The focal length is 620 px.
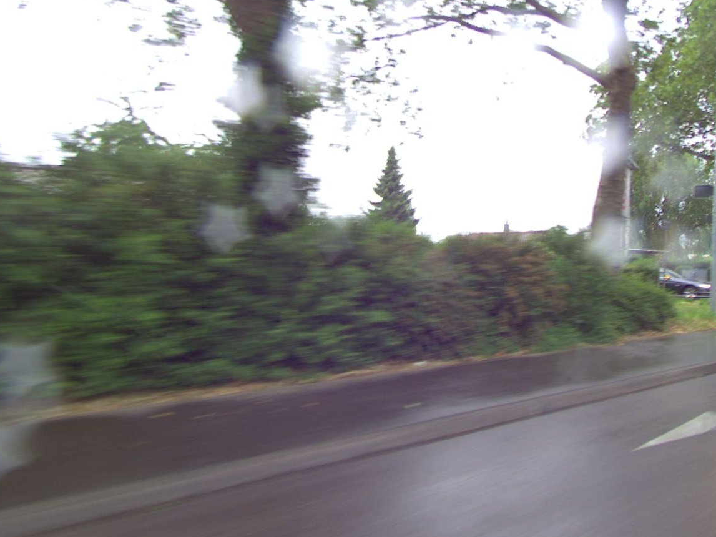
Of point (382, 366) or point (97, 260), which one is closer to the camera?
point (97, 260)

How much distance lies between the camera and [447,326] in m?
9.24

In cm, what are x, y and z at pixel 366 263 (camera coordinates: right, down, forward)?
(13, -7, 895)

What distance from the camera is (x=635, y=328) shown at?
42.3ft

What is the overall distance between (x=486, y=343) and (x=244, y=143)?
15.9ft

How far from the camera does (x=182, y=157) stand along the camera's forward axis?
7017 mm

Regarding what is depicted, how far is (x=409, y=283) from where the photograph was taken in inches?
346

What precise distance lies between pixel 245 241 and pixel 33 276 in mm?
2241

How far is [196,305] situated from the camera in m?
7.17

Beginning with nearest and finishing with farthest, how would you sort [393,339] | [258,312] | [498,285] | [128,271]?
[128,271], [258,312], [393,339], [498,285]

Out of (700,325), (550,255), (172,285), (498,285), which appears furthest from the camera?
(700,325)

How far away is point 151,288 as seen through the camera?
6749 mm

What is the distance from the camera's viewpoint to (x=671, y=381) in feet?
28.0

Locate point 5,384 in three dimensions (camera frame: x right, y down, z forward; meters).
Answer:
(-3.28, 1.05, 6.00)

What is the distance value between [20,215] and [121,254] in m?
1.06

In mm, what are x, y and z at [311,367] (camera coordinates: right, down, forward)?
(-584, 1198, 7866)

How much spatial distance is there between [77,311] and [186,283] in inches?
52.8

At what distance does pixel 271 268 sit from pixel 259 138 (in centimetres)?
153

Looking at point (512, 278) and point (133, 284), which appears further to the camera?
point (512, 278)

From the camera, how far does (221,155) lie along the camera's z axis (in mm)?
8105

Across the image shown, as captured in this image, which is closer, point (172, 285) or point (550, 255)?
point (172, 285)

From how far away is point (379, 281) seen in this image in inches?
338

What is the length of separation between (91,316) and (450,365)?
15.8 feet
